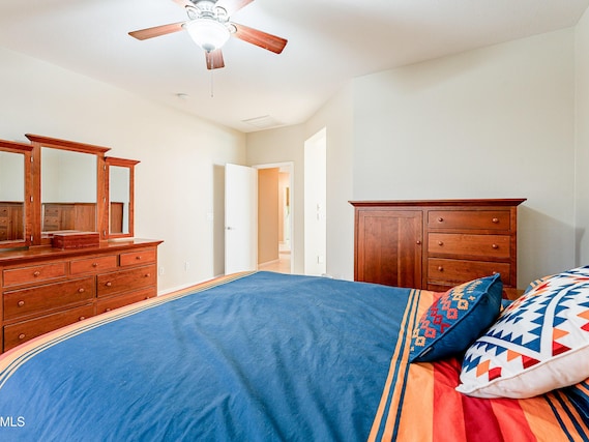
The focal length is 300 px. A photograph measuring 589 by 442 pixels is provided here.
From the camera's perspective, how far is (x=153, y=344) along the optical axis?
1.00 meters

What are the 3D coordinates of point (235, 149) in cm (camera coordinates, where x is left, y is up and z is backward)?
(106, 128, -536)

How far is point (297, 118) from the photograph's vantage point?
475 centimetres

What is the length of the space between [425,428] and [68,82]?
13.0ft

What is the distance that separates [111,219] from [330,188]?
8.84 feet

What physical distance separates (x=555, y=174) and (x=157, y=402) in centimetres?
331

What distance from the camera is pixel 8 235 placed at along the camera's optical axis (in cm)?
250

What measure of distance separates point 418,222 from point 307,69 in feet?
6.21

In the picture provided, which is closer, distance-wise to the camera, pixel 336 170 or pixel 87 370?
pixel 87 370

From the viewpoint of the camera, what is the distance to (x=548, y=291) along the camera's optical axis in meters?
0.98

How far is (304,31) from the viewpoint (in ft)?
8.03

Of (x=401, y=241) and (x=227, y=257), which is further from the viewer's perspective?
(x=227, y=257)

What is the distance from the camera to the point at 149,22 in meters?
2.26

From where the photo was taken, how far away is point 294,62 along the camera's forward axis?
2.96 m

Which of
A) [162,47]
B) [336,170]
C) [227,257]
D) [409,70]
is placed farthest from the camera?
[227,257]

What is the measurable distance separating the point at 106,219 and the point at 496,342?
11.7 feet

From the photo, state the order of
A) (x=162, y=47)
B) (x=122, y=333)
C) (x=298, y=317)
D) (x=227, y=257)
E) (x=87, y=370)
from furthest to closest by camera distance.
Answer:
(x=227, y=257)
(x=162, y=47)
(x=298, y=317)
(x=122, y=333)
(x=87, y=370)

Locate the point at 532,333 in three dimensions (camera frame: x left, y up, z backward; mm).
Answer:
(-600, -285, -792)

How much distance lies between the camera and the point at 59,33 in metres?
2.35

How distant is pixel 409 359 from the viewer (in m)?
0.95

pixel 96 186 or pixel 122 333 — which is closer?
pixel 122 333

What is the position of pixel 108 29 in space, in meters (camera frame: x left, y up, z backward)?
(1.47, 1.51, -2.31)

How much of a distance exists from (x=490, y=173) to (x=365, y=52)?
1599 millimetres
